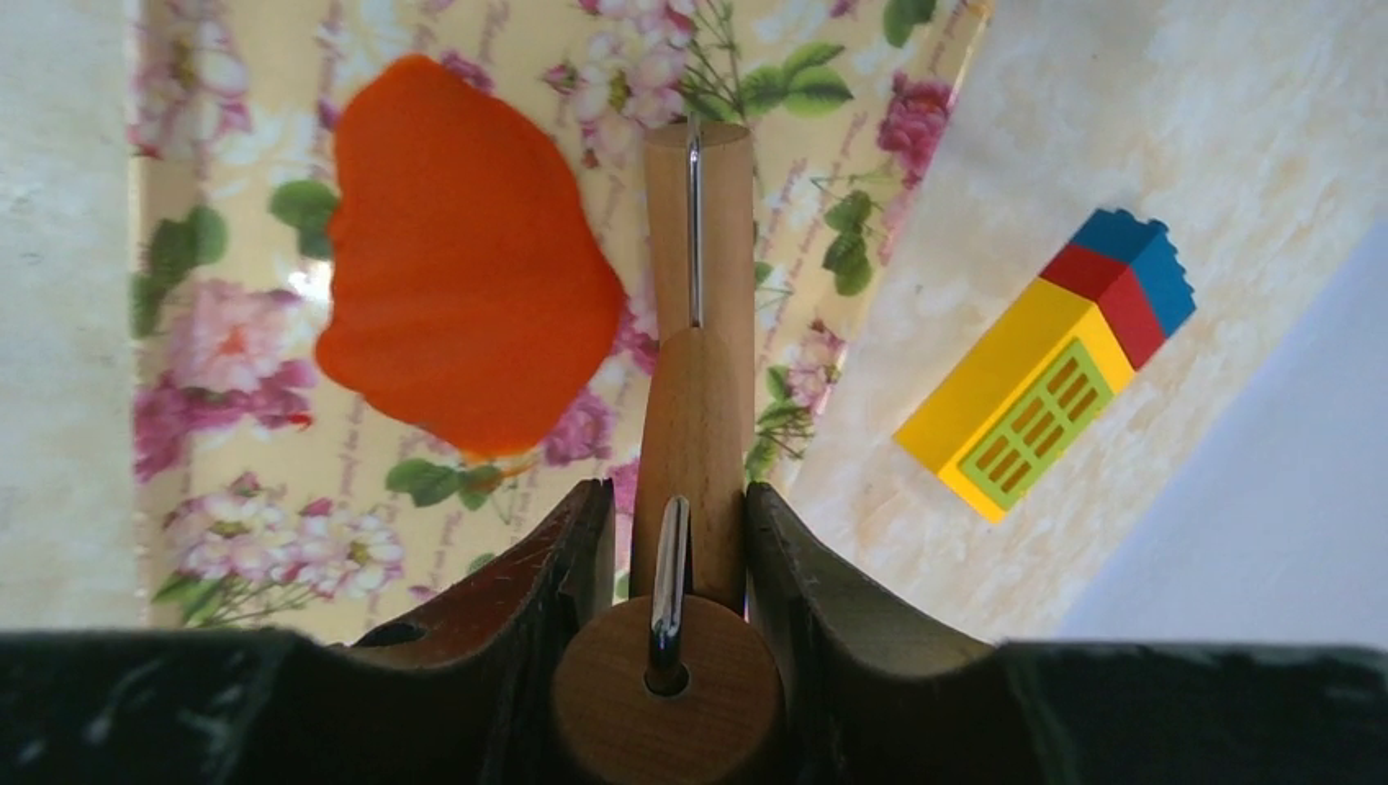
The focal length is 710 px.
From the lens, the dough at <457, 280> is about 20.1 centimetres away.
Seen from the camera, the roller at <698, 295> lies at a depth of 19.5 centimetres.
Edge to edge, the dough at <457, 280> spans 8.9 centimetres.
